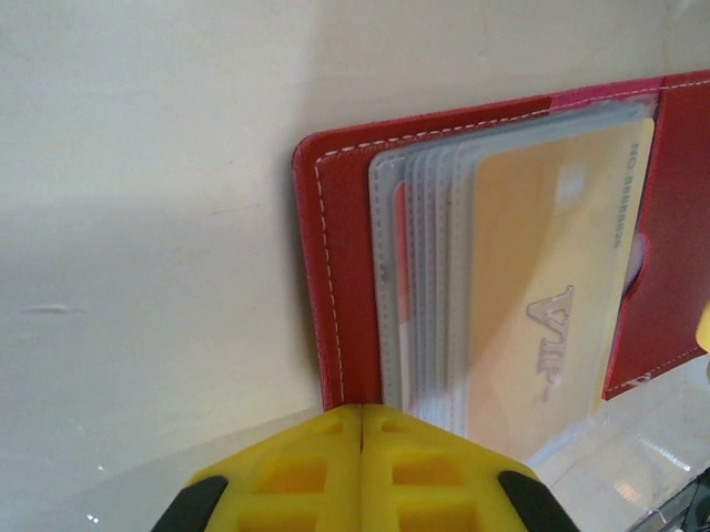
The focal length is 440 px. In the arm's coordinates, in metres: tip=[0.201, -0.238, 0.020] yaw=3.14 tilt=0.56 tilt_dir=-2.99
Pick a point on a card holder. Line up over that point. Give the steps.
Card holder: at (661, 307)
Where the gripper would land: (350, 414)
Offset right in the image ≈ 0.109 m
Offset up in the image ≈ 0.002 m
Image right, in the arm's axes = (cos(yaw), sin(yaw)) = (cos(3.14), sin(3.14)) = (-1.000, 0.002)
Image up, in the arm's axes = (-sin(yaw), cos(yaw)) = (-0.002, -1.000)
Move = offset right × image right + offset up × image up = 0.109 × (-1.000, 0.002) + 0.002 × (-0.002, -1.000) = (-0.109, -0.002) m
Goal = tip + move = (0.201, -0.238) + (-0.109, -0.002) = (0.092, -0.240) m
Length of the move = √((-0.109)² + (-0.002)²) = 0.109 m
Lined up before moving (within 0.02 m)? 0.109 ≥ 0.02, so no
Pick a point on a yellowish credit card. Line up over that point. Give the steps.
Yellowish credit card: at (556, 204)
Where the gripper would land: (350, 414)
Offset right in the image ≈ 0.043 m
Offset up in the image ≈ 0.045 m
Image right, in the arm's axes = (cos(yaw), sin(yaw)) = (cos(3.14), sin(3.14)) = (-1.000, 0.002)
Image up, in the arm's axes = (-sin(yaw), cos(yaw)) = (-0.002, -1.000)
Move = offset right × image right + offset up × image up = 0.043 × (-1.000, 0.002) + 0.045 × (-0.002, -1.000) = (-0.043, -0.045) m
Goal = tip + move = (0.201, -0.238) + (-0.043, -0.045) = (0.158, -0.283) m
Length of the move = √((-0.043)² + (-0.045)²) = 0.062 m
Lined up before moving (within 0.02 m)? 0.062 ≥ 0.02, so no
